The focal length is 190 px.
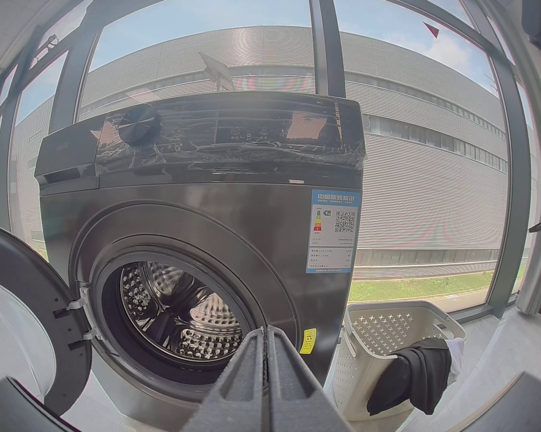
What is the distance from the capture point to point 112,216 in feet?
0.746

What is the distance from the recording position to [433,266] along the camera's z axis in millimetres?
903

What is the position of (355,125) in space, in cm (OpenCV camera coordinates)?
(10.9, -11.8, 22.1)

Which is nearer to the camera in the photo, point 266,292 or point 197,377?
point 266,292

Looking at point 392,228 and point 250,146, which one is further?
point 392,228

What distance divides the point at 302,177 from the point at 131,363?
500 millimetres

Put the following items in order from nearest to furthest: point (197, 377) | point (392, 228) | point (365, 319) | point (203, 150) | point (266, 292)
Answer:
point (203, 150), point (266, 292), point (197, 377), point (365, 319), point (392, 228)

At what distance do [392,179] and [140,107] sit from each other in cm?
101.0

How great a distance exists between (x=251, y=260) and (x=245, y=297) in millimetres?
61

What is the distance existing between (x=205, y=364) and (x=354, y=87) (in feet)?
3.981

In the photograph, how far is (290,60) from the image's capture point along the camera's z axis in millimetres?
801

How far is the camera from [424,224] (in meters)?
0.868

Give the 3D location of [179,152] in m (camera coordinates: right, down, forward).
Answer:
(-0.111, -0.080, 0.212)

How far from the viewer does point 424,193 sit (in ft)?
2.773

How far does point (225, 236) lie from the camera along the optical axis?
0.236 metres

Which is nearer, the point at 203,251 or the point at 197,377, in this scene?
the point at 203,251

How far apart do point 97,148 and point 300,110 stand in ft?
0.973

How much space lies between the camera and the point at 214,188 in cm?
22.5

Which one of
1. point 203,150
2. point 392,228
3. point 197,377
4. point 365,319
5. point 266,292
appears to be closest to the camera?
point 203,150

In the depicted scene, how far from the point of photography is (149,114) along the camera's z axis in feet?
0.682

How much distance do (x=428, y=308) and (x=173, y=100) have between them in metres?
0.937

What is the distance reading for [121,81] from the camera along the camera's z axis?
32.67 inches

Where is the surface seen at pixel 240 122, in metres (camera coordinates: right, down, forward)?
(-0.035, -0.115, 0.216)
